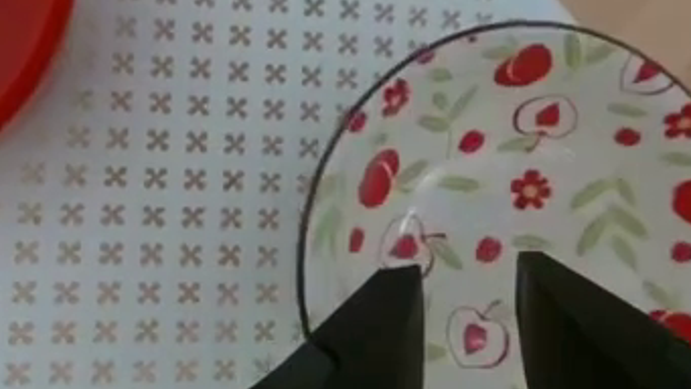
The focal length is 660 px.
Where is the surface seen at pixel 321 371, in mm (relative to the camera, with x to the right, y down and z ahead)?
(-2, 18, 69)

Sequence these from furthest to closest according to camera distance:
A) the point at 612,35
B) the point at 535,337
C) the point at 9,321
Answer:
the point at 612,35
the point at 9,321
the point at 535,337

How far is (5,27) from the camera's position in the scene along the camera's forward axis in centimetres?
18.6

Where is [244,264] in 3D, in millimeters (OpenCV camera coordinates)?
(-30, 21, 205)

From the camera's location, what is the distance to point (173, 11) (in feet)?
0.68

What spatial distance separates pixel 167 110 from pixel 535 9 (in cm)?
12.9

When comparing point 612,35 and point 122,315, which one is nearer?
point 122,315

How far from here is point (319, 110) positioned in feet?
0.69

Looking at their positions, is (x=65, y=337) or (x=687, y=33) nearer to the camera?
(x=65, y=337)

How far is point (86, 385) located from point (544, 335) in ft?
0.50

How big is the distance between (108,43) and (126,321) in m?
0.08

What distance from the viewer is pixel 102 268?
0.651ft

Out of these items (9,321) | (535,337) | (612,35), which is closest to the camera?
(535,337)

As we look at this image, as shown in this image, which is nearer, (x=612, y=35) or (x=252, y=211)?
(x=252, y=211)

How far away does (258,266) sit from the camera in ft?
0.67

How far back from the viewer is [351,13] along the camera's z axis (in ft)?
0.71

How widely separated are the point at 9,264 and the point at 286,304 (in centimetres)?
7.9

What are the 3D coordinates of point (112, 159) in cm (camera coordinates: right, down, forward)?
(-6.9, -1.1, 20.1)

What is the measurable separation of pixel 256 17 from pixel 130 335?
0.341ft

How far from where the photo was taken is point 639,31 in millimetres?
393

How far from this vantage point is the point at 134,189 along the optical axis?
0.660 feet

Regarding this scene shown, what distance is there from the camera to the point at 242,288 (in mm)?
204
